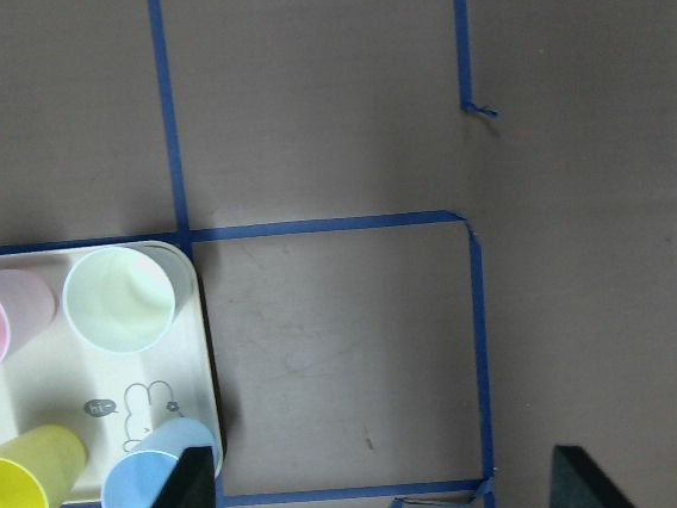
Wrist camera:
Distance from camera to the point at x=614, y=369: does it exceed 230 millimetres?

Yes

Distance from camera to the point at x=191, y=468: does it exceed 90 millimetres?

Yes

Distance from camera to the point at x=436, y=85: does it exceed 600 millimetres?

No

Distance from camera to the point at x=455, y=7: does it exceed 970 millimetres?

No

